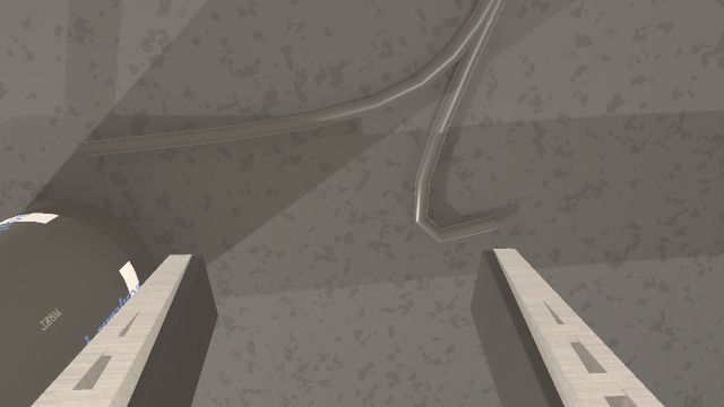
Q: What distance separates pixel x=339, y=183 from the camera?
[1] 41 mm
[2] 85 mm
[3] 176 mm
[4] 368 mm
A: 3
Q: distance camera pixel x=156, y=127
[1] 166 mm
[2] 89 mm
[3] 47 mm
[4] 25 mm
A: 1
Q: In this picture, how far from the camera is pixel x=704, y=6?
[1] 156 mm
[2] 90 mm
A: 1
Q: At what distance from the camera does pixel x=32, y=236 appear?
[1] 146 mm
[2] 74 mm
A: 1
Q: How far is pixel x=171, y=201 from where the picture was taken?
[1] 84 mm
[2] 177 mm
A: 2
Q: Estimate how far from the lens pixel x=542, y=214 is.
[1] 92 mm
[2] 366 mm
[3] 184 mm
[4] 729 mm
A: 3
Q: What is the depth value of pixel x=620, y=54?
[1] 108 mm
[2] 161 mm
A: 2
